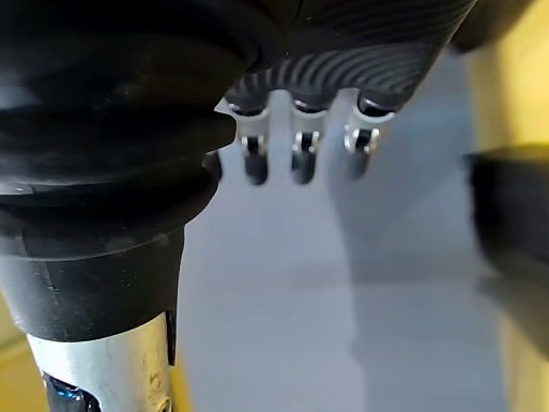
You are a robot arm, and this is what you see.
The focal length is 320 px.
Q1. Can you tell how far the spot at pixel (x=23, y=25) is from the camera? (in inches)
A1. 1.4 in or so.

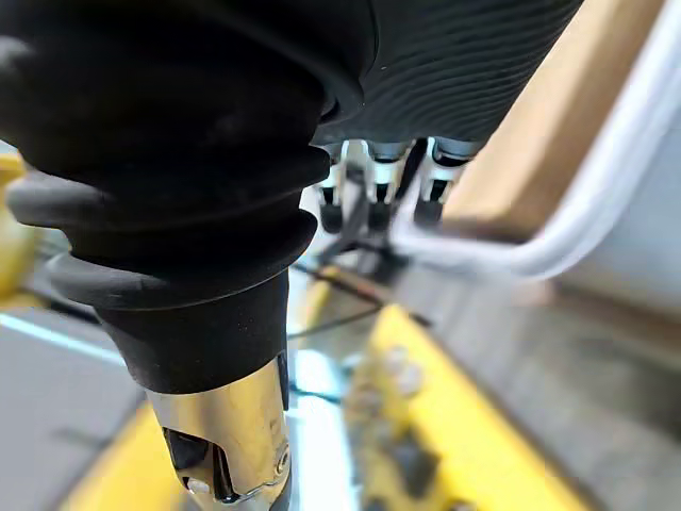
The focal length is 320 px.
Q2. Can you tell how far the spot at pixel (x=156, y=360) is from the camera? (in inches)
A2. 2.8 in or so.

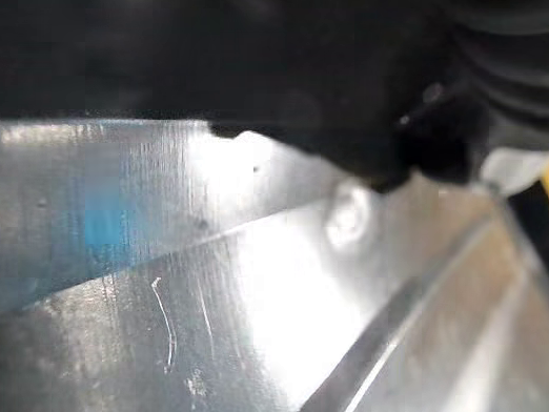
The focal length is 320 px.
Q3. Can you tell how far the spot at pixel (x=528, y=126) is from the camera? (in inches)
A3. 2.6 in or so.

